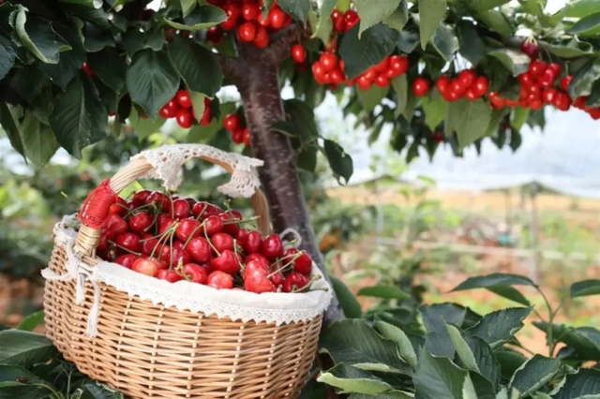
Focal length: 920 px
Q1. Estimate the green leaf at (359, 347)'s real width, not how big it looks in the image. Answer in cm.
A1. 5.2 centimeters

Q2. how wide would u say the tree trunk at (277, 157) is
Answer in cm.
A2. 4.9 centimeters

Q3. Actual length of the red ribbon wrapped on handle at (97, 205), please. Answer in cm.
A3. 5.4 centimeters

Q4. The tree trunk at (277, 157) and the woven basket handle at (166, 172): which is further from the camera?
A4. the tree trunk

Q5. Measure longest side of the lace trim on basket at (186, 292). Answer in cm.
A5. 28.8 centimeters

